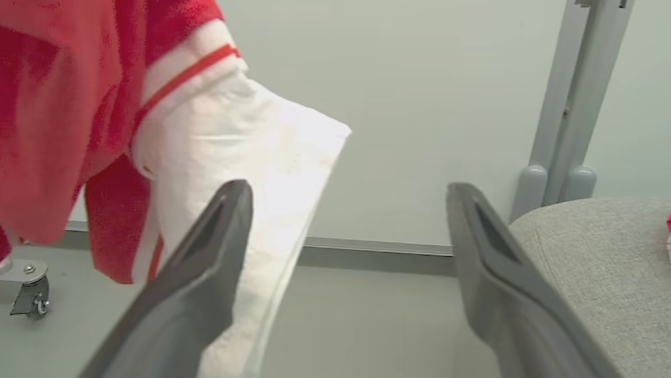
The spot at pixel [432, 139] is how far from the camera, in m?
0.677 meters
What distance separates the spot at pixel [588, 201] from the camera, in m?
0.436 meters
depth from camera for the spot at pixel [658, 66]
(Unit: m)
0.599 meters
